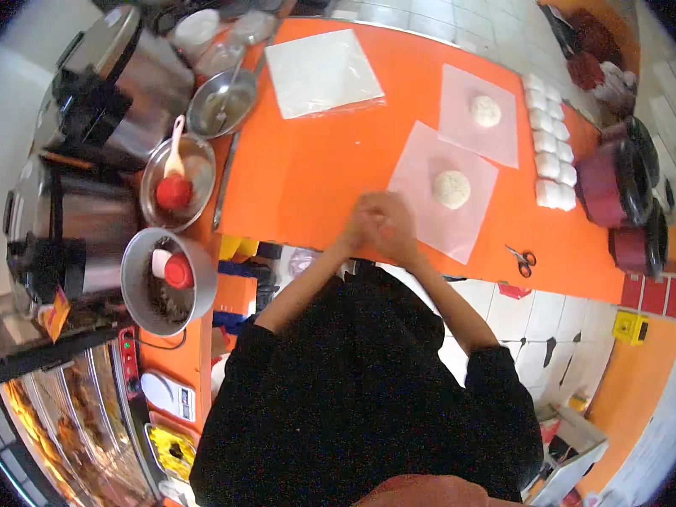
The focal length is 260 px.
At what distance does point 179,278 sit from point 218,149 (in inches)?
12.66

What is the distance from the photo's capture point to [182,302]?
593mm

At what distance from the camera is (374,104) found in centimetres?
53.2

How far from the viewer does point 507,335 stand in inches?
57.04

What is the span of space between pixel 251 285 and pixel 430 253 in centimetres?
80.9

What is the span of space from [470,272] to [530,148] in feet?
1.336

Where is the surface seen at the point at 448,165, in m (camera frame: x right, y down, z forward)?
(0.260, -0.206, 0.547)

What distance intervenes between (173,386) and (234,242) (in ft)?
2.461

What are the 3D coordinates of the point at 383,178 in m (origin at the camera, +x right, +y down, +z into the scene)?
(0.101, -0.165, 0.551)

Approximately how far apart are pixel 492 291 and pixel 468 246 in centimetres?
107.9

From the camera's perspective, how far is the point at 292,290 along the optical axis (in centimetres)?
39.9

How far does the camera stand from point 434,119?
1.787 ft

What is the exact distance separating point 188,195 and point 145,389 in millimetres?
600

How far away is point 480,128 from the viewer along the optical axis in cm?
52.8

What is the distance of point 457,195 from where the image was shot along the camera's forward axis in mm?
503

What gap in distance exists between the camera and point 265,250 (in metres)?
1.245

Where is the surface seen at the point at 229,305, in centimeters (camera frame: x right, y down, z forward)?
(-47.8, 23.1, 106.1)

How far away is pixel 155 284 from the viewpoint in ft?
1.822
